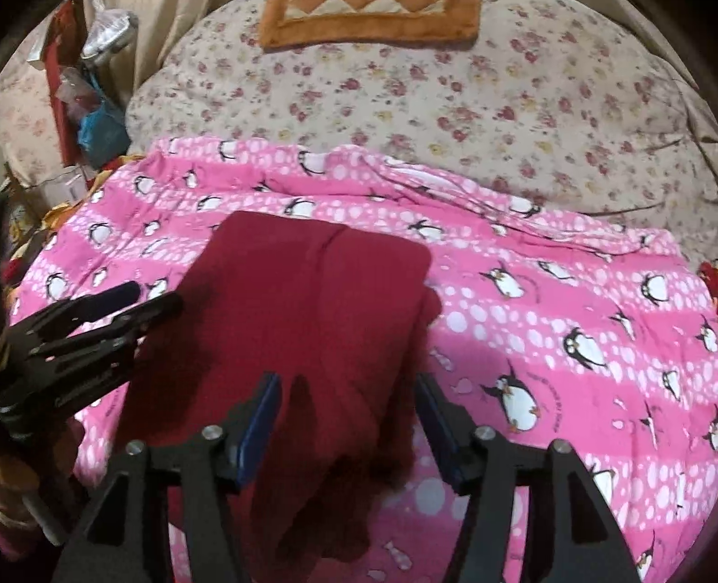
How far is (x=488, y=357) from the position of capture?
20.3cm

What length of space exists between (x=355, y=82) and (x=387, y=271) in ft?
1.25

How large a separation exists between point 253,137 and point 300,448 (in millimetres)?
513

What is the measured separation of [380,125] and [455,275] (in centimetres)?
26.6

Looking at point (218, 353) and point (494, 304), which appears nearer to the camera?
point (218, 353)

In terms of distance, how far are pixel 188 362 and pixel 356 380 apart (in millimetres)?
104

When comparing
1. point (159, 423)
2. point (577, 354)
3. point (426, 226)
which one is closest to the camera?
point (159, 423)

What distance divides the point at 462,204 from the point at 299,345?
1.013ft

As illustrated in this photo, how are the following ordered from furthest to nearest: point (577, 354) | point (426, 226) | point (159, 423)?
point (426, 226)
point (577, 354)
point (159, 423)

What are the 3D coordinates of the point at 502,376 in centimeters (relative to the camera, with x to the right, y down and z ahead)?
(11.3, 6.4, 18.9)

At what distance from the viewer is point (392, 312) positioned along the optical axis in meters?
0.16

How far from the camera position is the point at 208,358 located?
148 millimetres

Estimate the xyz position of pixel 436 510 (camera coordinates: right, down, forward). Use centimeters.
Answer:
(4.9, 13.1, 12.5)

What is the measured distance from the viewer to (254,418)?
7.8 cm

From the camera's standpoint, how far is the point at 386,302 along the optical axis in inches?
6.45

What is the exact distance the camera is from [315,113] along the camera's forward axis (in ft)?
1.29

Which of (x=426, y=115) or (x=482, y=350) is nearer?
(x=482, y=350)

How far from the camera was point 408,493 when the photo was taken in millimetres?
135

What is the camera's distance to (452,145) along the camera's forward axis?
0.35 metres

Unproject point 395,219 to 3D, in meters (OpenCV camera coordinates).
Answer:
(0.050, -0.098, 0.364)

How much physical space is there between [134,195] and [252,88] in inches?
12.65

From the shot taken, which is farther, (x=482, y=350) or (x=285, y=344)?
(x=482, y=350)

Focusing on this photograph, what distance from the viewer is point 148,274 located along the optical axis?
11.49 inches
